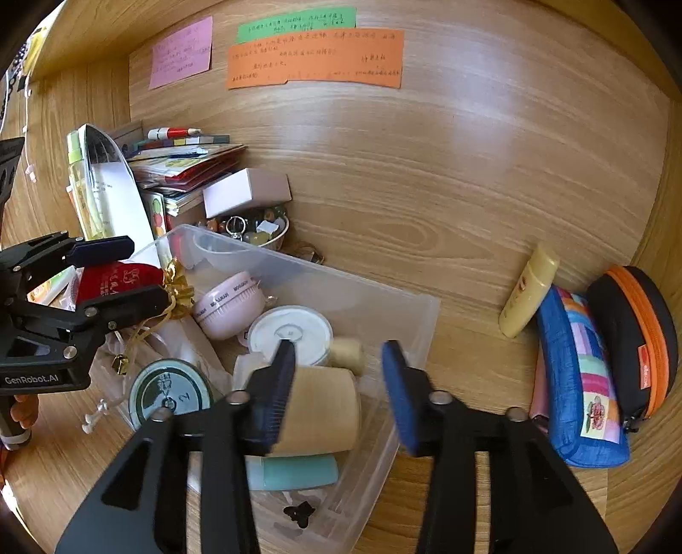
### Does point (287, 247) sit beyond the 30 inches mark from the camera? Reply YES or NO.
NO

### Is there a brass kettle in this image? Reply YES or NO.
NO

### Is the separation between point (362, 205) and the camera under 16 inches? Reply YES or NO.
YES

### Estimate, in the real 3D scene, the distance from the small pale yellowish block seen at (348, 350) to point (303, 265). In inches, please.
2.7 inches

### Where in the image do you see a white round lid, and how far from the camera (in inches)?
(294, 330), 7.7 inches

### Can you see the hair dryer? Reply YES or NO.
NO

